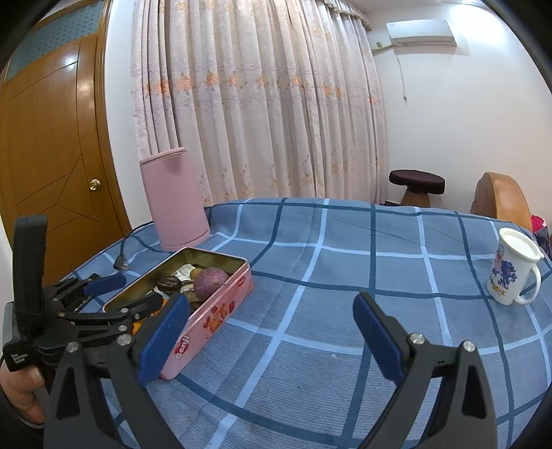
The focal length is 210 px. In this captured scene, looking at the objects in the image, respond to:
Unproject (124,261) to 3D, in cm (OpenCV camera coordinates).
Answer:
(-35.0, 5.9, 42.2)

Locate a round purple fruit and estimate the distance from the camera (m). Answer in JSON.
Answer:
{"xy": [210, 279], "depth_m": 0.255}

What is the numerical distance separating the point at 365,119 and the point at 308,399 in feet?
7.525

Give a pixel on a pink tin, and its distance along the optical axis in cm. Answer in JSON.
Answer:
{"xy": [221, 311], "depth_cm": 25.3}

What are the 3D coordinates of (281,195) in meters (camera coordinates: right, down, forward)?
(0.085, -0.287, 1.461)

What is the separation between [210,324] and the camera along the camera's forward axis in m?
0.236

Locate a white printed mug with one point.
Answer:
(514,269)

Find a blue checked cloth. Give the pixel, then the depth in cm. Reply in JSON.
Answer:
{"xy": [345, 276], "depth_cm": 31.1}

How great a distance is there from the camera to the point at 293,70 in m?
1.107

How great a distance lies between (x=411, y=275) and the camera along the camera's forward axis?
280mm

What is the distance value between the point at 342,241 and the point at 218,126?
38.14 inches

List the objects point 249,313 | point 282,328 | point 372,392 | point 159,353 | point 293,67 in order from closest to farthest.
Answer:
point 159,353 < point 372,392 < point 282,328 < point 249,313 < point 293,67

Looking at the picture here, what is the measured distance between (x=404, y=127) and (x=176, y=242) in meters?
2.574

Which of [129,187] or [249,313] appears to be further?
[129,187]

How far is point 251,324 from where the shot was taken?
25.2 centimetres

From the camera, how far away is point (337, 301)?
0.269 meters

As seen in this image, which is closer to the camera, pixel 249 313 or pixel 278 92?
pixel 249 313

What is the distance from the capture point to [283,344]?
21.7cm

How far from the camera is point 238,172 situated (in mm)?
1214

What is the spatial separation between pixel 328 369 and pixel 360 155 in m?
2.132

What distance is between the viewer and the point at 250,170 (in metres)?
1.283
